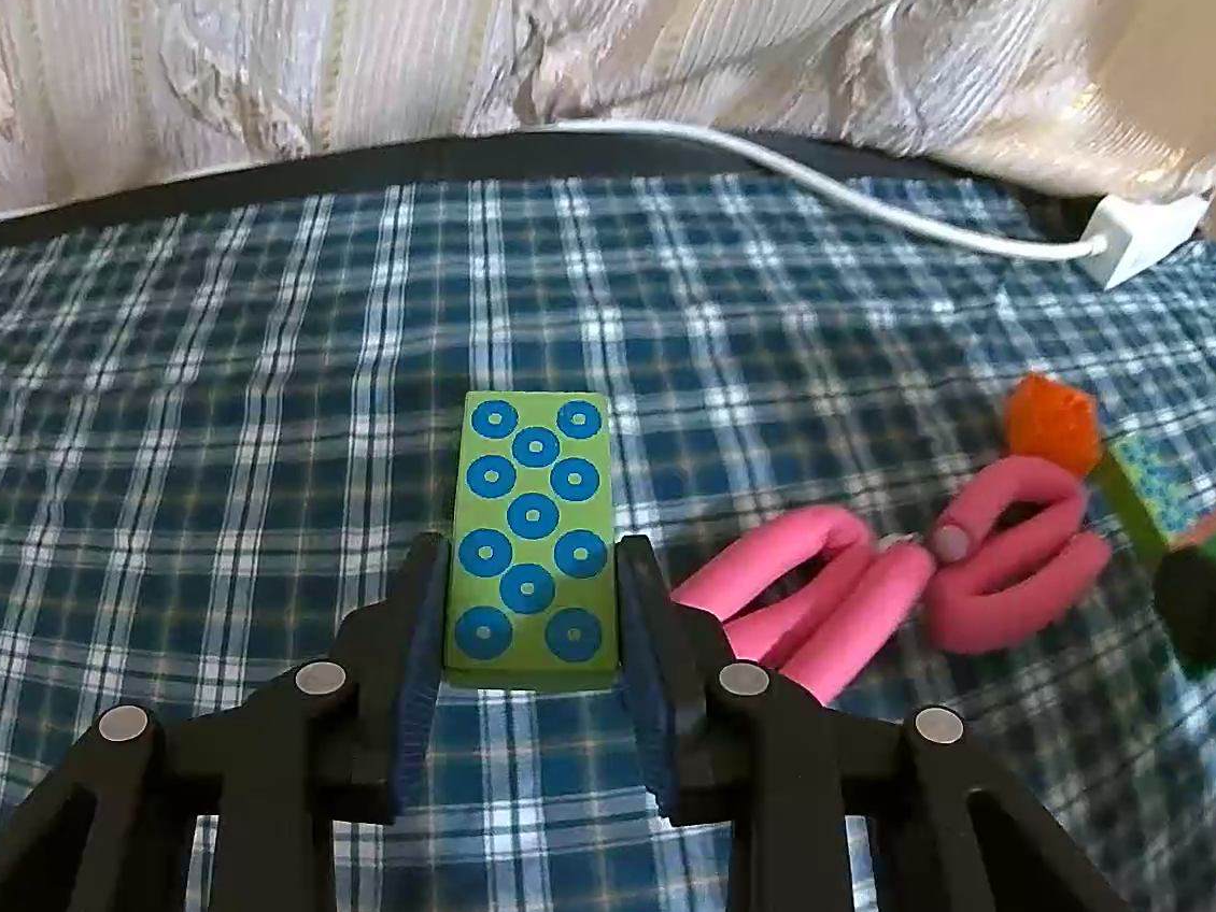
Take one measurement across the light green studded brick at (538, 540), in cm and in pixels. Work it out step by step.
Real size ≈ 2.9 cm
Endpoints: (454, 539), (612, 541)
Size in the image = √((612 − 454)² + (541 − 539)²) = 158 px
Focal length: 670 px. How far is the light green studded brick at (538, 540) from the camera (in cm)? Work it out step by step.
Distance from the camera = focal length × real size / size in the image = 670 × 2.9 / 158 = 12.3 cm
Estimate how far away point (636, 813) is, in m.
0.128
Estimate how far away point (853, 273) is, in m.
0.256
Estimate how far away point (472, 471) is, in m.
0.127
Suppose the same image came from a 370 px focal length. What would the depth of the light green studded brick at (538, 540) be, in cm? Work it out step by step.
Distance from the camera = focal length × real size / size in the image = 370 × 2.9 / 158 = 6.8 cm
